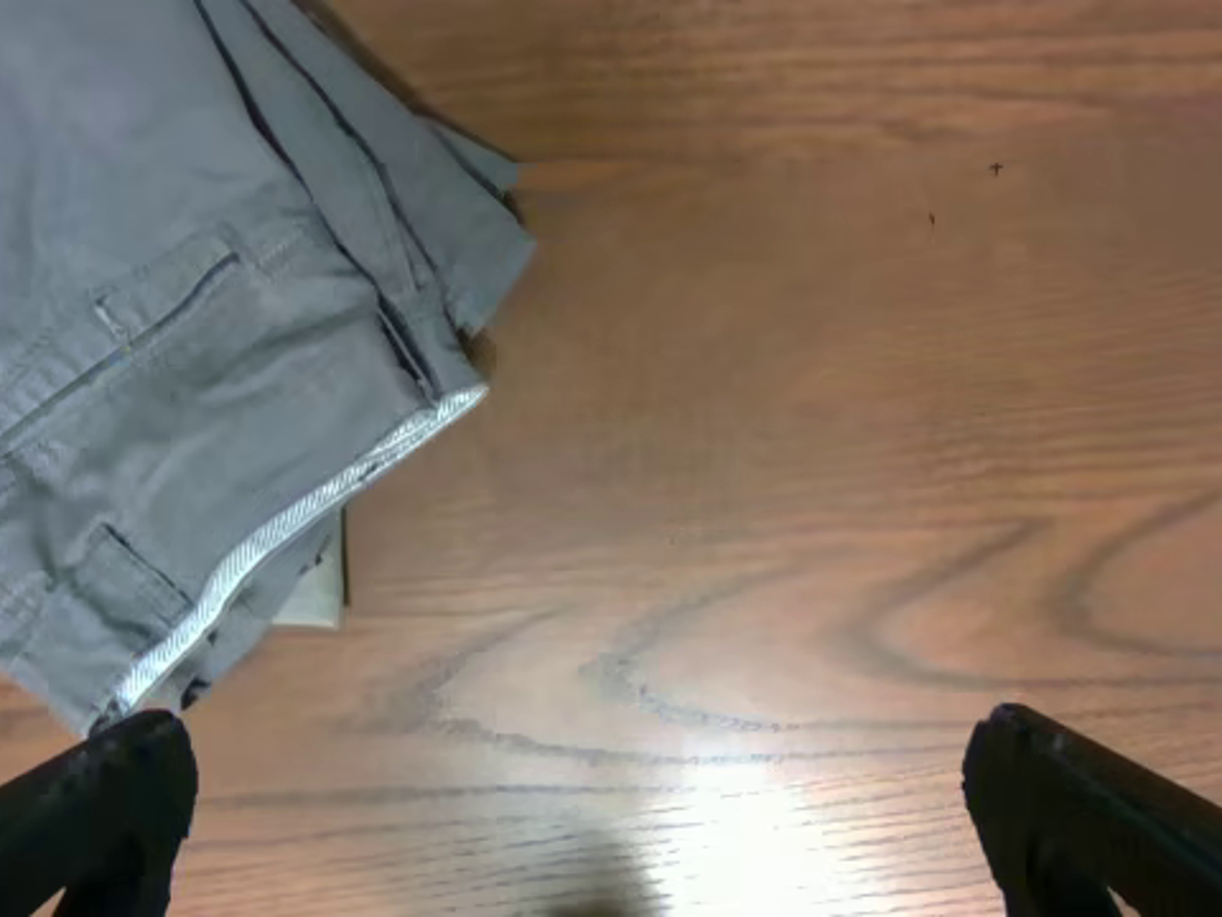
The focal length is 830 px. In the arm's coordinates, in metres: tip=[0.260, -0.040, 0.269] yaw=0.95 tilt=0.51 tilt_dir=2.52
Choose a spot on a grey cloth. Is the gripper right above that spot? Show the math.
Grey cloth: at (138, 255)
Where the gripper would land: (579, 565)
Error right in the picture: about -0.175 m
Error up in the picture: about 0.123 m
Picture right, in the arm's axes = (cos(yaw), sin(yaw)) = (cos(0.95), sin(0.95)) = (0.582, 0.813)
Picture up, in the arm's axes = (-sin(yaw), cos(yaw)) = (-0.813, 0.582)
Move = error right * picture right + error up * picture up = -0.175 * (0.582, 0.813) + 0.123 * (-0.813, 0.582) = (-0.202, -0.071) m
New position = tip + move = (0.260, -0.040) + (-0.202, -0.071) = (0.058, -0.111) m
Distance to move = sqrt((-0.202)^2 + (-0.071)^2) = 0.214 m
Lined up (within 0.02 m)? 0.214 >= 0.02, so no
